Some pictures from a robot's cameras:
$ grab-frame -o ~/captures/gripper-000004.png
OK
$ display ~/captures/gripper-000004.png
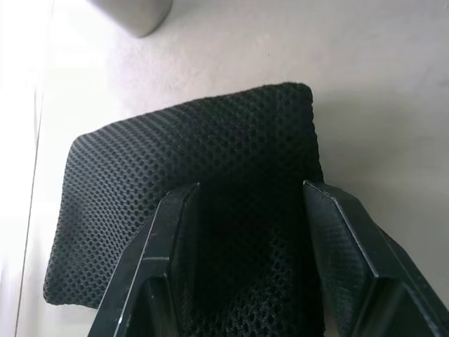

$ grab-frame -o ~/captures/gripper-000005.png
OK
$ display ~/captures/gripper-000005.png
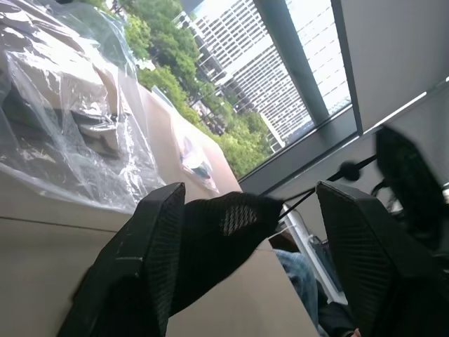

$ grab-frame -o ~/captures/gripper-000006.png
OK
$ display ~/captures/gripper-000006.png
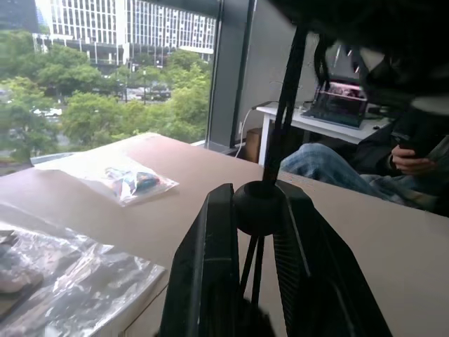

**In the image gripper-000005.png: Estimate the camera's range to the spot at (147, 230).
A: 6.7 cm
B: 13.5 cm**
A

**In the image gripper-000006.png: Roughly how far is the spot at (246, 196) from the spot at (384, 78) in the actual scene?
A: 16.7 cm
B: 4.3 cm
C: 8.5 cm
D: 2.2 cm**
C

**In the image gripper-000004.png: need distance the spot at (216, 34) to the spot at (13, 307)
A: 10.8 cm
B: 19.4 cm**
B

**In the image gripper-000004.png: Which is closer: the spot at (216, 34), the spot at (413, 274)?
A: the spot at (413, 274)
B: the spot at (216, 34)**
A

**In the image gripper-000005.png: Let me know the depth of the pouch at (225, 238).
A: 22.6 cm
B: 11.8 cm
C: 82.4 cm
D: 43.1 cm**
B

